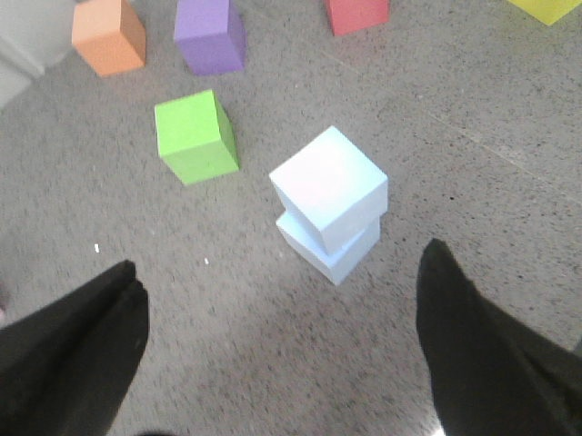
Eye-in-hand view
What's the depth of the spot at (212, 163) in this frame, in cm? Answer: 43.8
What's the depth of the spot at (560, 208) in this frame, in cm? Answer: 38.5
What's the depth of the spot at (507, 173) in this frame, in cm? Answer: 40.6
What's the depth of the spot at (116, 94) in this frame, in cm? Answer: 53.5
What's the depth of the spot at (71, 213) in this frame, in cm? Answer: 47.5
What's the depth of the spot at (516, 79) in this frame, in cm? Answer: 44.5
